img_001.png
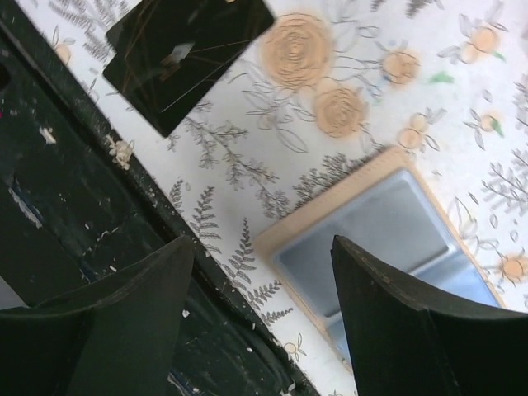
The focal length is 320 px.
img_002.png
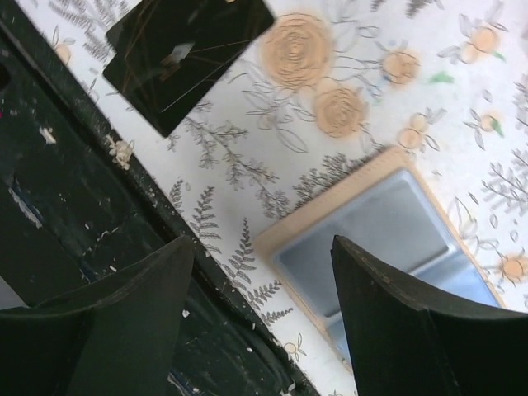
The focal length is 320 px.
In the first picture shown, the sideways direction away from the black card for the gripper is right.
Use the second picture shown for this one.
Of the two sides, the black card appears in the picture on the left.
